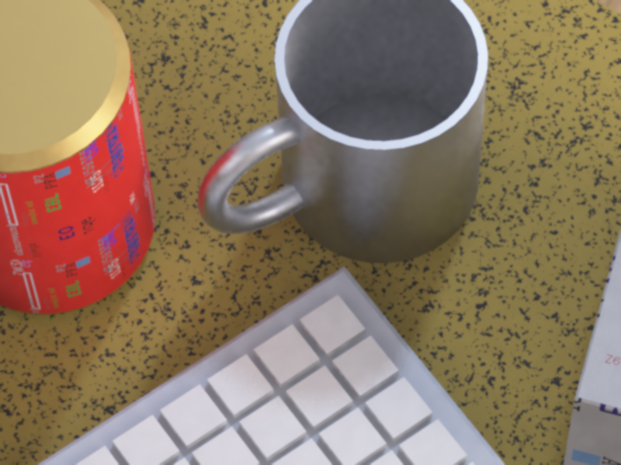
The segment joining pixel 8,355 and the mug near 369,98 has a length of 6.3 in.
Going straight from pixel 325,22 to pixel 331,197 covers 2.4 in.
The camera is separated from the mug near 369,98 by 36.2 in.
From where the picture was taken, pixel 136,49 is about 36.9 in away.
Pixel 143,108 and pixel 345,442 sit about 6.2 in from each other.
Judging by eye, pixel 8,355 is 34.7 in from the camera.
The picture puts pixel 497,462 at a depth of 33.2 in.
